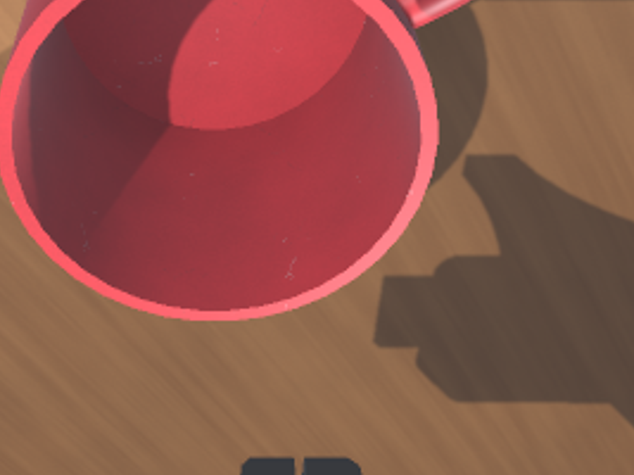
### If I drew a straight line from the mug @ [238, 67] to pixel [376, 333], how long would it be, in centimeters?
10.7 centimeters

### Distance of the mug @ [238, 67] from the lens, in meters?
0.253 meters

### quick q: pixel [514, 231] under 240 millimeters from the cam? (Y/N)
N

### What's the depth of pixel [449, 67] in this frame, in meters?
0.264 meters

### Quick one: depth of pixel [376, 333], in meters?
0.319 meters

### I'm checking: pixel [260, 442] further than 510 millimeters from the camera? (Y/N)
N

